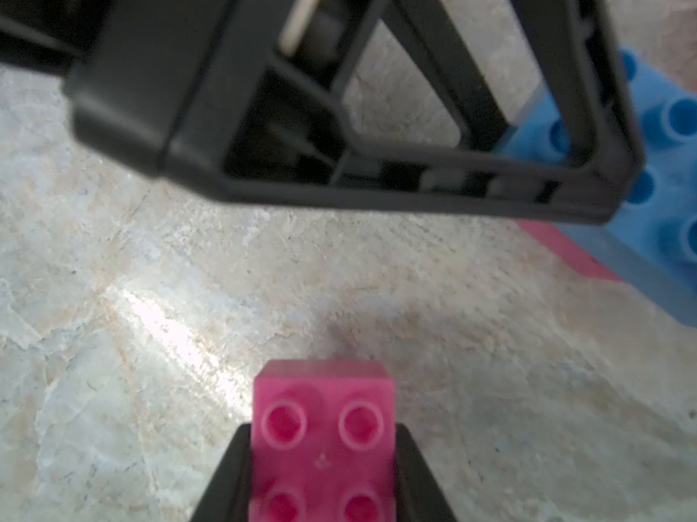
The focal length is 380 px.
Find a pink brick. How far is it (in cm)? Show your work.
Pixel: (323, 413)
Endpoints: (251, 448), (394, 450)
Size in pixels = √((394 - 251)² + (450 - 448)²) = 143 px
True size ≈ 3.2 cm
Depth = focal length × true size / size in pixels = 380 × 3.2 / 143 = 8.5 cm
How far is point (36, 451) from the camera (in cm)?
13.5
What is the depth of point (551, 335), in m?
0.117
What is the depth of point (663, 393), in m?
0.112
